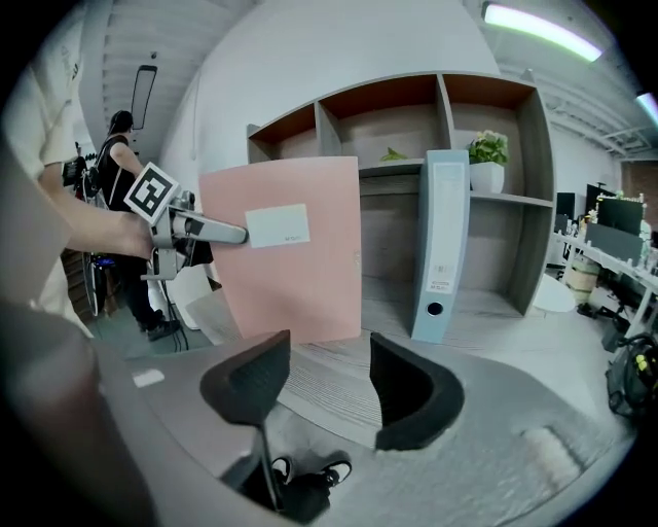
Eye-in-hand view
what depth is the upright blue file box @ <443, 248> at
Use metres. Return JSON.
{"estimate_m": 0.193}

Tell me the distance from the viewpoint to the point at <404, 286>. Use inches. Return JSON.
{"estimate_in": 17.9}

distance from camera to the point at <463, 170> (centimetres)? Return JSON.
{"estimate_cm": 14.9}

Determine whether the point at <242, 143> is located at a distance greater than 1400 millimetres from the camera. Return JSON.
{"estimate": false}

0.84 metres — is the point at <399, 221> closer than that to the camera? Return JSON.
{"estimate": true}

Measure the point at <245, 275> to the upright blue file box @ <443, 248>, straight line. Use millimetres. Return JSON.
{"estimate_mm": 303}

